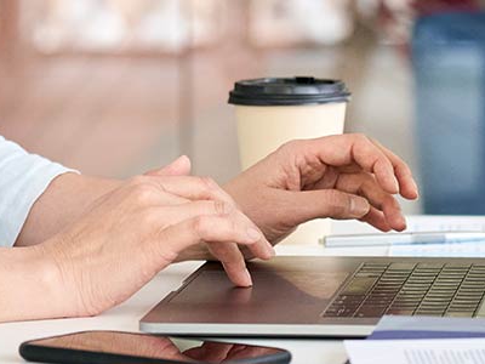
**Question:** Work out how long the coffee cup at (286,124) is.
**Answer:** roughly 0.12 metres

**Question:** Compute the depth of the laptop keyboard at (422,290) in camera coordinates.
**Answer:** roughly 1.63 metres

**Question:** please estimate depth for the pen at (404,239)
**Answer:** roughly 1.90 metres

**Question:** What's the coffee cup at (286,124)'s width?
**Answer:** roughly 0.08 metres

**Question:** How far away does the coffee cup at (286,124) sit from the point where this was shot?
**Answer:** roughly 1.97 metres

